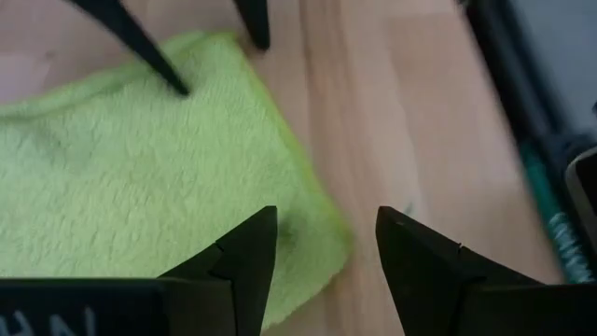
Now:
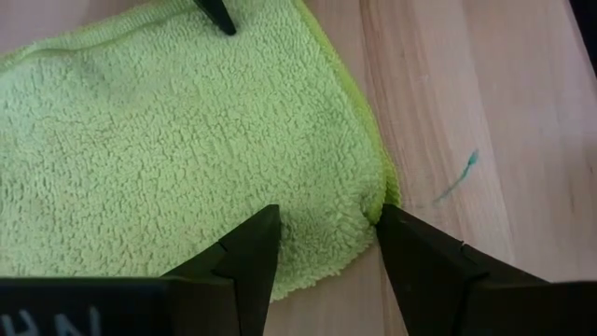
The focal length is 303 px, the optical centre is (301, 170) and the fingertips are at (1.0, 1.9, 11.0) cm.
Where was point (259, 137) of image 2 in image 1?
[211, 196]
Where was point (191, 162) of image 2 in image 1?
[146, 223]
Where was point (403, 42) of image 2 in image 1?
[344, 106]
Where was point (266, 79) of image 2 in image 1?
[216, 140]
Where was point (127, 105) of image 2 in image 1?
[83, 170]
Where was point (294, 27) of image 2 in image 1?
[242, 91]
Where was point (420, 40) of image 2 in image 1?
[358, 103]
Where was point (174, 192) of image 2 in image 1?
[130, 254]
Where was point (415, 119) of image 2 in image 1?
[355, 174]
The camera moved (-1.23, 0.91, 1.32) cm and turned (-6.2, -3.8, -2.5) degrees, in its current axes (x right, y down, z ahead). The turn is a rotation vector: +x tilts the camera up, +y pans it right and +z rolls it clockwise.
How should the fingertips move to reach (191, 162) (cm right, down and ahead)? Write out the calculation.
Match in image 1: (146, 223)
Lens distortion: small
With the camera's turn undone = (146, 223) rotated by (6.2, 3.8, 2.5) degrees = (171, 183)
Disparity in y = 183 - 162 = 21 px
Pixels from centre = 183 - 170 = 13 px
Depth = (focal length × move down - pixels from centre × move ahead) / disparity = (303 × 0.91 - 13 × 1.32) / 21 = (275.73 - 17.16) / 21 = 258.57 / 21 = 12.3 cm
Right of the camera = (x - centre x) × depth / focal length = (191 - 301) × 12.3 / 303 = -4.5 cm
Down from the camera = (y - centre y) × depth / focal length = (162 - 170) × 12.3 / 303 = -0.3 cm
Offset = (right, down, depth) - fingertips = (-4.5, -0.3, 12.3) - (1.0, 1.9, 11.0) = (-5.5, -2.2, 1.3) cm
Would closing now pinch that exact spot? no
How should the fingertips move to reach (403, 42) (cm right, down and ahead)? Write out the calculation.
Match in image 1: (344, 106)
Lens distortion: small
With the camera's turn undone = (344, 106) rotated by (6.2, 3.8, 2.5) degrees = (370, 72)
Disparity in x = 370 - 403 = -33 px
Pixels from centre = 370 - 301 = 69 px
Depth = (focal length × move right - pixels from centre × move ahead) / disparity = (303 × (-1.23) - 69 × 1.32) / (-33) = (-372.69 - 91.08) / (-33) = -463.77 / (-33) = 14.1 cm
Right of the camera = (x - centre x) × depth / focal length = (403 - 301) × 14.1 / 303 = 4.7 cm
Down from the camera = (y - centre y) × depth / focal length = (42 - 170) × 14.1 / 303 = -6.0 cm
Offset = (right, down, depth) - fingertips = (4.7, -6.0, 14.1) - (1.0, 1.9, 11.0) = (3.7, -7.9, 3.1) cm
Would closing now pinch that exact spot? no
